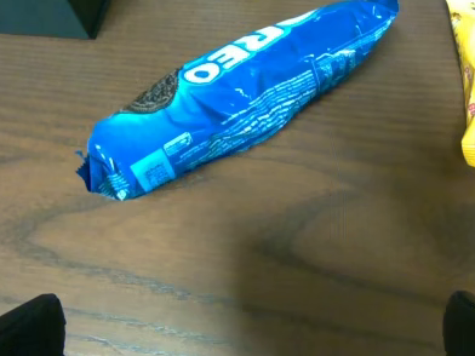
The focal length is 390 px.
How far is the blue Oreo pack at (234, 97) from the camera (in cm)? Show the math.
Actual span ≈ 17.3 cm
Endpoints: (78, 172), (392, 22)
Span in the image = √((392 − 78)² + (172 − 22)²) = 348 px
Depth = focal length × actual span / span in the image = 390 × 17.3 / 348 = 19.4 cm
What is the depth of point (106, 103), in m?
0.239
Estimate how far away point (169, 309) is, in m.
0.190
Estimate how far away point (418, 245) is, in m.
0.196
